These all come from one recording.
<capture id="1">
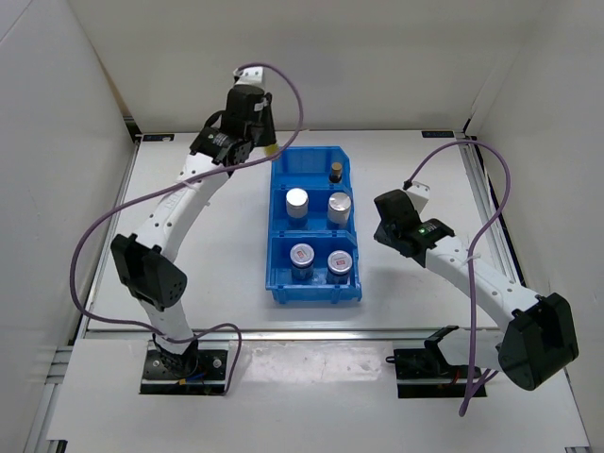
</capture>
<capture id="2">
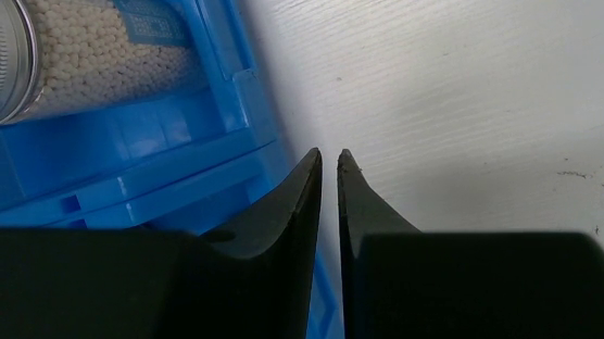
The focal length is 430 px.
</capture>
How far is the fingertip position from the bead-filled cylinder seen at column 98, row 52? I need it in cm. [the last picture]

10.3

